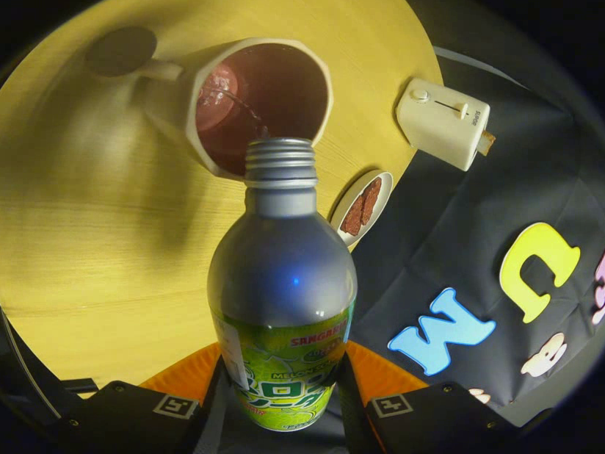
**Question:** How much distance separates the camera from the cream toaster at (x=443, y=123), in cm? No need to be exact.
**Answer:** 32

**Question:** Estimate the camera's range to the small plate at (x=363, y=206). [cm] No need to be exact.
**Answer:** 51

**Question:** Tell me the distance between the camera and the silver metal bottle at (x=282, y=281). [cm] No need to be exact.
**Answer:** 8

